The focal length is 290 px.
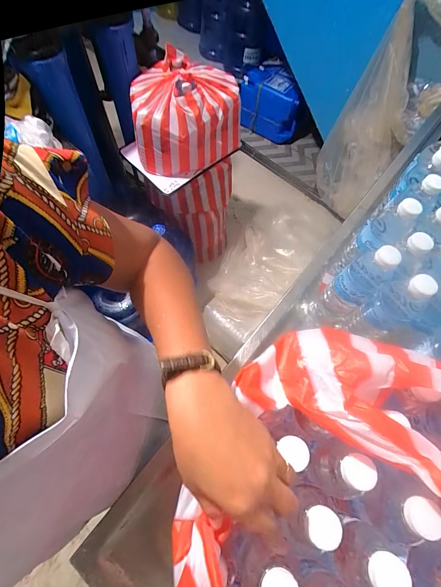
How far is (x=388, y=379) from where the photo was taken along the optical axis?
279 mm

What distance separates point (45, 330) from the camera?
229mm

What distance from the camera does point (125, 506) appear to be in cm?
42.6

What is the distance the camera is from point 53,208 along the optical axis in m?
0.23

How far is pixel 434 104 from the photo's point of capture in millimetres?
1088

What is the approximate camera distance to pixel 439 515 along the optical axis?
0.26 metres

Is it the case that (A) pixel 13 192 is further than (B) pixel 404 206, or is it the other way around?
(B) pixel 404 206

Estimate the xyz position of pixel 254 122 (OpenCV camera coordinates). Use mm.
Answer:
(261, -1296, 2195)

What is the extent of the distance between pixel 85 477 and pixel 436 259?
1.744 ft

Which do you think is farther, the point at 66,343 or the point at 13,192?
the point at 66,343

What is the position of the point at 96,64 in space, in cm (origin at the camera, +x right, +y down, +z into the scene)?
(-52.2, -96.1, 121.6)

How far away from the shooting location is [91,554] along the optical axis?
0.40m

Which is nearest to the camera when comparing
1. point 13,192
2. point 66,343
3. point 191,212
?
point 13,192

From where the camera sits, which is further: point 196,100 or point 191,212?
point 191,212

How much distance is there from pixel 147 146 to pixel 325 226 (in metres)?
0.79

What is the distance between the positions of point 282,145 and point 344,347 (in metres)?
2.21

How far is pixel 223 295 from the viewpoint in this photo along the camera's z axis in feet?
3.82

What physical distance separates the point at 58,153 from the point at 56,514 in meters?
0.31

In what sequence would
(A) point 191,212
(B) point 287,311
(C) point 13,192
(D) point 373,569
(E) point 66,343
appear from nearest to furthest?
(C) point 13,192, (E) point 66,343, (D) point 373,569, (B) point 287,311, (A) point 191,212

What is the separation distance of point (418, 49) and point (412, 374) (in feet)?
4.41

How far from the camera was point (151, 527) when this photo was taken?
414 mm

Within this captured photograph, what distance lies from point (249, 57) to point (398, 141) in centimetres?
162.3

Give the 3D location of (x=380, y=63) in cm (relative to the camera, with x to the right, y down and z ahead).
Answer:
(64.2, -92.3, 116.2)
